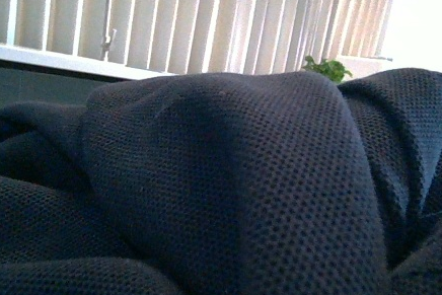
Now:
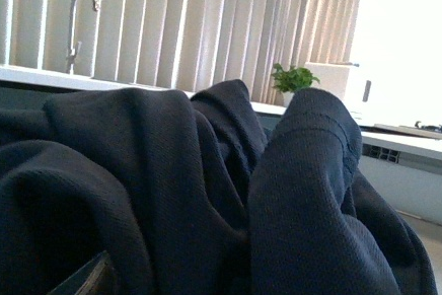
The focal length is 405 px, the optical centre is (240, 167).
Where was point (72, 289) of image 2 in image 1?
on the gripper
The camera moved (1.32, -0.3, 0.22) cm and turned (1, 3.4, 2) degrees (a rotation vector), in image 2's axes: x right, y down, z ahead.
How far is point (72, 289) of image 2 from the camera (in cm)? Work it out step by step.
In image 1: it moves with the camera, so can't triangulate
Estimated depth: about 8.0 cm
